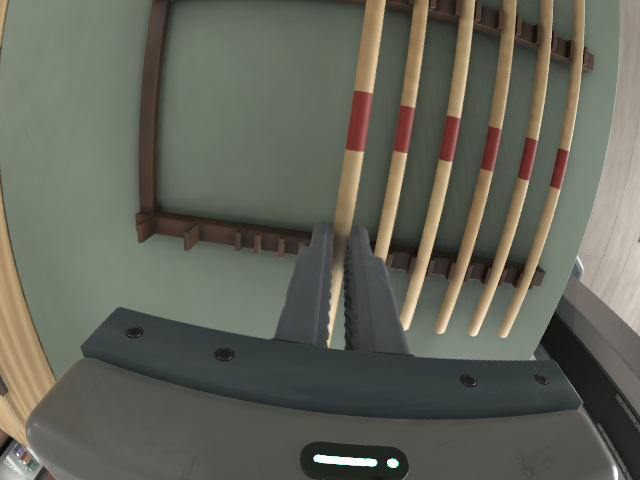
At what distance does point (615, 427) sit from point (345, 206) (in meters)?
0.76

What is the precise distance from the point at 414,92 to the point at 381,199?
0.287ft

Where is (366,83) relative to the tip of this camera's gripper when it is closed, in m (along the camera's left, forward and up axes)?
(-0.012, -0.052, 0.081)

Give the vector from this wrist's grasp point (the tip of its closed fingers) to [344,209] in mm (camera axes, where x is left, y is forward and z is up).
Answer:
(-2, -27, 17)

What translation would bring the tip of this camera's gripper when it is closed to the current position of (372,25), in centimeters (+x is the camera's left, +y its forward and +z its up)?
(-1.5, -6.4, 11.1)

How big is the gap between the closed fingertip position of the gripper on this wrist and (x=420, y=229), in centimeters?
8.8

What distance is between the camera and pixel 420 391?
0.216 ft

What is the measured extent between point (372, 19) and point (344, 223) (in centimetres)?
11.3

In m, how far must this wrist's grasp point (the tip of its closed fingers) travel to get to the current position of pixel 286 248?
0.06

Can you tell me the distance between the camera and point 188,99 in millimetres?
232

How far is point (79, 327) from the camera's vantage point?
0.33 metres

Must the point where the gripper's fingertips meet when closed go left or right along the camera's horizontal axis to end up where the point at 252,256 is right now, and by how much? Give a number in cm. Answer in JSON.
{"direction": "left", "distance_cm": 7.0}

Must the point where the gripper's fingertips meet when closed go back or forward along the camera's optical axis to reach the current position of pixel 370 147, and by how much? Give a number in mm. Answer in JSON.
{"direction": "forward", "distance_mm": 31}

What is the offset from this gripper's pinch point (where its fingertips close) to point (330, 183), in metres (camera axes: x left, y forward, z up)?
(0.004, 0.044, 0.044)

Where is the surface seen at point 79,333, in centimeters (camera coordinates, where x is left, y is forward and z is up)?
(31.2, 33.6, -12.1)

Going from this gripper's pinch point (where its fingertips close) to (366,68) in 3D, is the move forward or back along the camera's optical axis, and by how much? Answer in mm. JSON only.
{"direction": "back", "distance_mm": 55}

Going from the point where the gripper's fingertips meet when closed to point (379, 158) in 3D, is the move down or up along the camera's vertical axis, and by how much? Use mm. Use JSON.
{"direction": "up", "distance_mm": 63}

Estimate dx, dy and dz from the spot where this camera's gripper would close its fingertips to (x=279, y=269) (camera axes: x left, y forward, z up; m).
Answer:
(0.047, 0.073, -0.025)

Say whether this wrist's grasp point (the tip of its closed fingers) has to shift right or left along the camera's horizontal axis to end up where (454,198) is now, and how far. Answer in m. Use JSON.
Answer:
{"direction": "right", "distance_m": 0.097}

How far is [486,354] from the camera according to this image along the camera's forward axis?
30.5 centimetres
